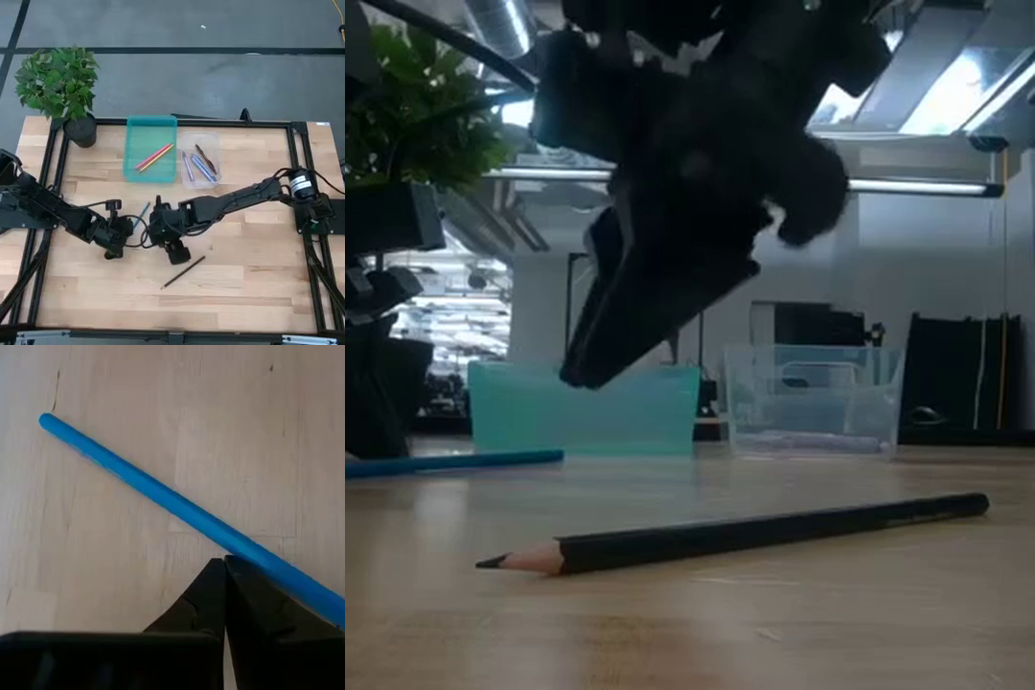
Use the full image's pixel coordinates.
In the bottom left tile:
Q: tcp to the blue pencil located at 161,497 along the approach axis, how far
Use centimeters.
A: 1.2 centimeters
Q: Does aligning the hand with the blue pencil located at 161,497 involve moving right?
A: no
